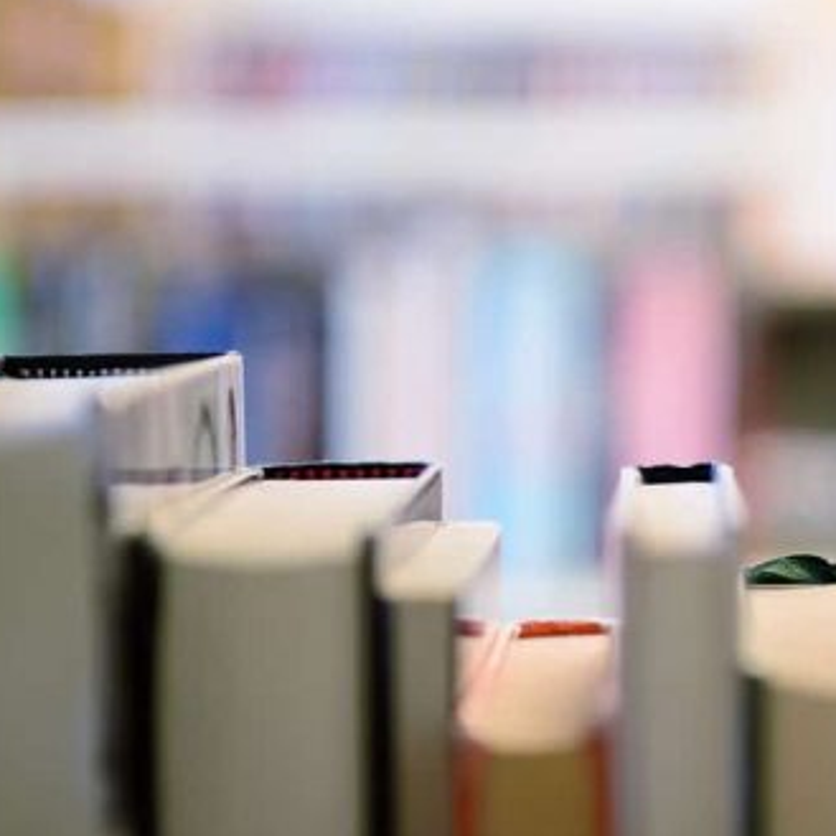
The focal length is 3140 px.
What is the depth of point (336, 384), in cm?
195.3
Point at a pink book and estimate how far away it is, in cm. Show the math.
Position in the image: (674, 359)
Edge pixels: (672, 458), (674, 247)
Apparent size = sqrt((674 - 672)^2 + (458 - 247)^2) = 211 px
Physical size: about 13.2 cm
Distance = focal length * physical size / apparent size = 3140 * 13.2 / 211 = 196.4 cm
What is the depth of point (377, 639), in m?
0.85
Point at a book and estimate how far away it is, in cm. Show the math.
Position in the image: (534, 402)
Edge pixels: (529, 237), (537, 575)
Apparent size = sqrt((537 - 529)^2 + (575 - 237)^2) = 338 px
Physical size: about 20.9 cm
Distance = focal length * physical size / apparent size = 3140 * 20.9 / 338 = 194.2 cm
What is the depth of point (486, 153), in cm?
190.6
